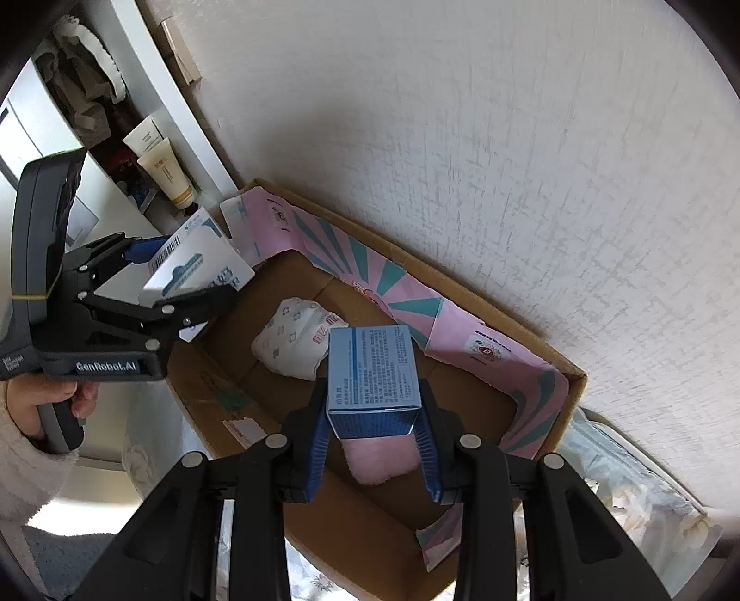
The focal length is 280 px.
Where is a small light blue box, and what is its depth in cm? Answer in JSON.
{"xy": [373, 399], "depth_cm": 9.8}
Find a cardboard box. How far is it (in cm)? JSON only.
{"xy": [214, 393], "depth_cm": 19.6}
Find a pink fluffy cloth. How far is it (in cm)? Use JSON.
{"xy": [373, 460], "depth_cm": 18.8}
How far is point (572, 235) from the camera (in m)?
0.097
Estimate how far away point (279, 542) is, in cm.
4.2
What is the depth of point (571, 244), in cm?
10.0
